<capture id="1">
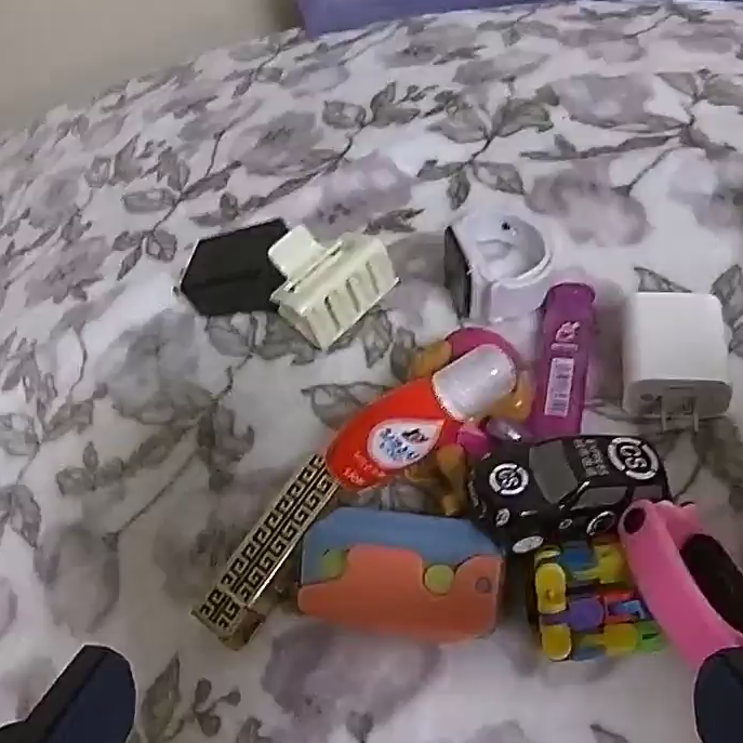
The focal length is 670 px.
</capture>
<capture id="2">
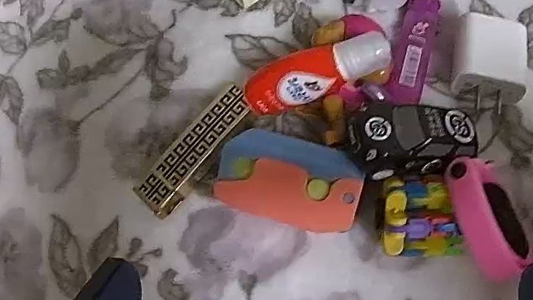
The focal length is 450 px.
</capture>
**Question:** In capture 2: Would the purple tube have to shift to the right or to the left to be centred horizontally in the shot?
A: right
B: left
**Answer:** B

